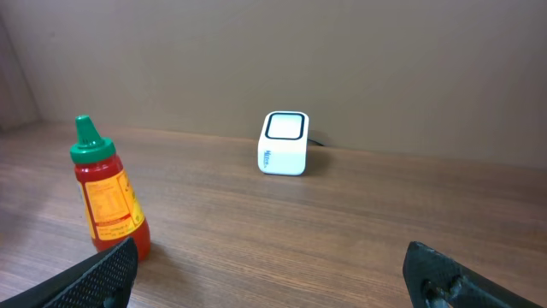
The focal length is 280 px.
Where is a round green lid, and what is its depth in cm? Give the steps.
Pixel: (94, 149)
Edges: (92, 122), (92, 162)
Span in the image = 162 - 122 = 40 px
True span ≈ 4.2 cm
Depth = focal length × true span / span in the image = 280 × 4.2 / 40 = 29.4 cm
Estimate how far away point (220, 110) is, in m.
0.69
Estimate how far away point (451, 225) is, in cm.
38.7
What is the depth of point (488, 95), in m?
0.50
